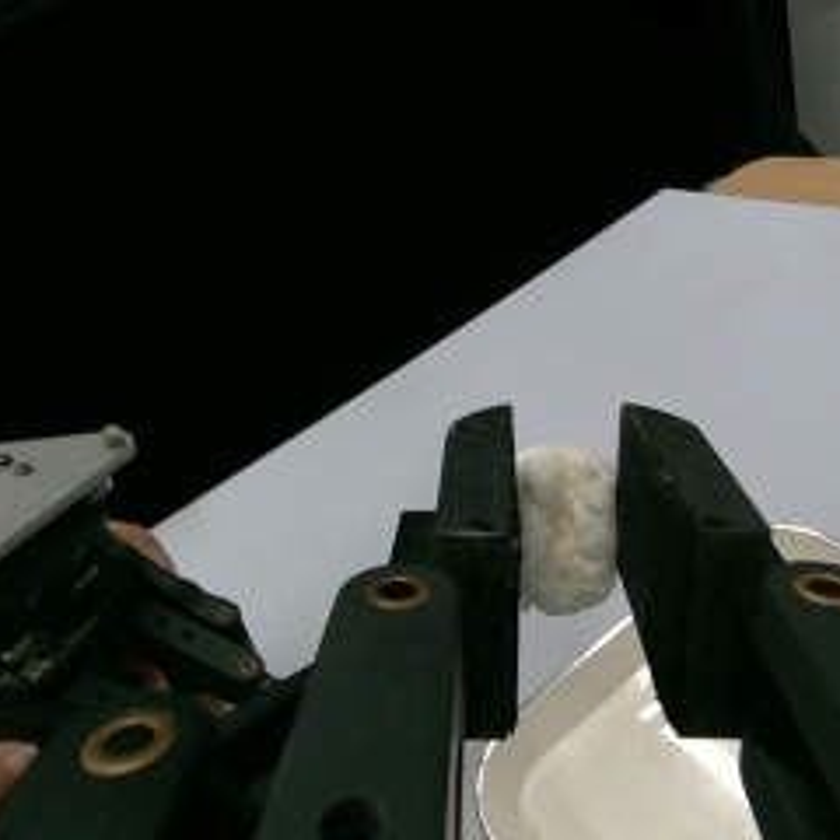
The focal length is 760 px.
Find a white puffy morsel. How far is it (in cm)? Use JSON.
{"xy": [568, 477], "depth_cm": 9.9}
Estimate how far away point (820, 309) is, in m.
0.40
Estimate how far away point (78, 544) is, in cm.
22.1
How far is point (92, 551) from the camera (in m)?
0.23
